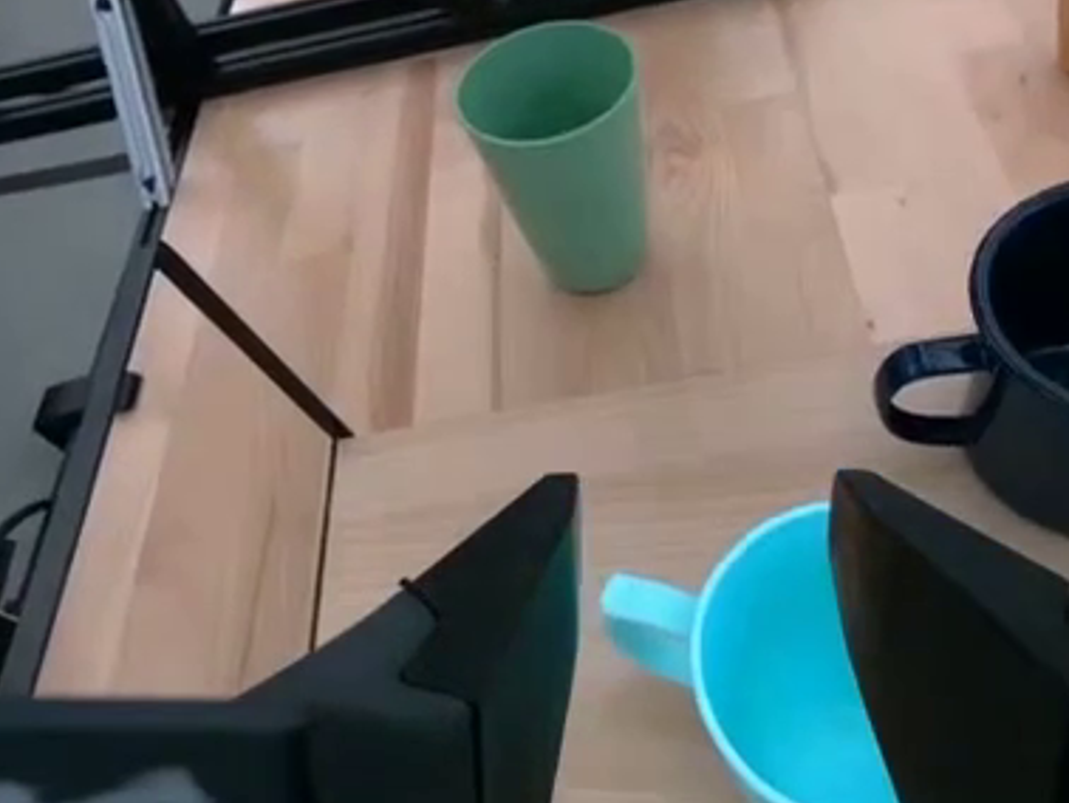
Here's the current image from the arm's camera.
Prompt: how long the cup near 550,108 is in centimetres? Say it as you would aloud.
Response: thirteen centimetres

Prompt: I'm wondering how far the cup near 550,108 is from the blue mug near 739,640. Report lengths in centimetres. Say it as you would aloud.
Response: twenty-nine centimetres

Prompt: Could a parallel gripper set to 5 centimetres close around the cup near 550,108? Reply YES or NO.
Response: NO

